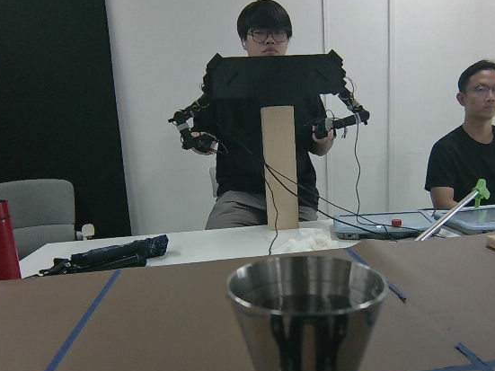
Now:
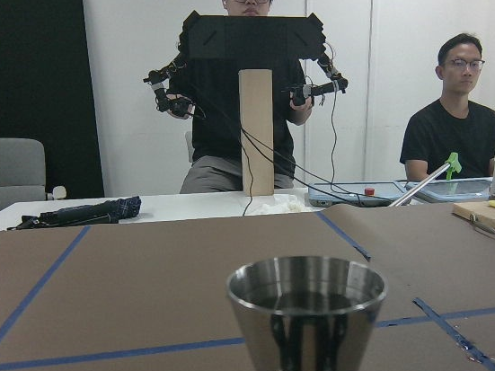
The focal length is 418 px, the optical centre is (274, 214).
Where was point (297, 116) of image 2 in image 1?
[320, 148]
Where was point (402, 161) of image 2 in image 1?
[426, 188]
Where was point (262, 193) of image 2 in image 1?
[287, 227]
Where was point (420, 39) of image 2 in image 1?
[439, 67]
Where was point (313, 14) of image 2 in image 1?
[332, 51]
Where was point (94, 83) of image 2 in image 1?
[121, 124]
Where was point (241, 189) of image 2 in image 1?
[265, 222]
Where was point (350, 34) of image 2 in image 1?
[368, 65]
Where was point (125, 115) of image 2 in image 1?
[150, 153]
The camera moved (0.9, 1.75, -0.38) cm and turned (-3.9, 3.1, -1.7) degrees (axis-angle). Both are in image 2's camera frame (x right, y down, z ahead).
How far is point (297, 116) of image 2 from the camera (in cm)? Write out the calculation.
Match in image 1: (320, 148)
Lens distortion: small
With the camera's turn undone = (320, 148) rotated by (3.9, -3.1, 1.7) degrees = (300, 120)
Shift in y = 120 − 116 = 4 px, too small to triangulate
Depth by eye ≈ 170.8 cm
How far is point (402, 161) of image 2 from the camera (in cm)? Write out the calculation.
Match in image 1: (426, 188)
Lens distortion: small
With the camera's turn undone = (426, 188) rotated by (3.9, -3.1, 1.7) degrees = (403, 164)
Shift in y = 164 − 161 = 3 px, too small to triangulate
Depth by eye ≈ 197.1 cm
